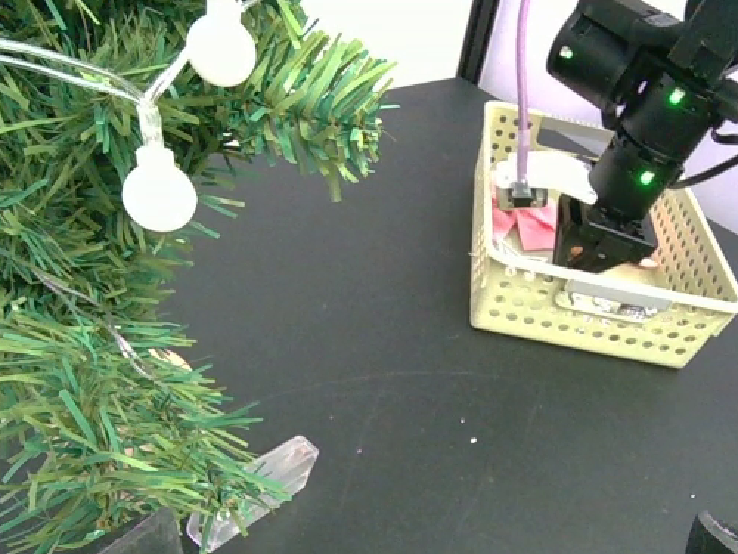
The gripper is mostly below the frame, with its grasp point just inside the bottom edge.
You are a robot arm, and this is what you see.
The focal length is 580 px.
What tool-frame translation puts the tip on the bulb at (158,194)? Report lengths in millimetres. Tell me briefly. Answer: Shift 64 millimetres left, 47 millimetres up and 61 millimetres forward.
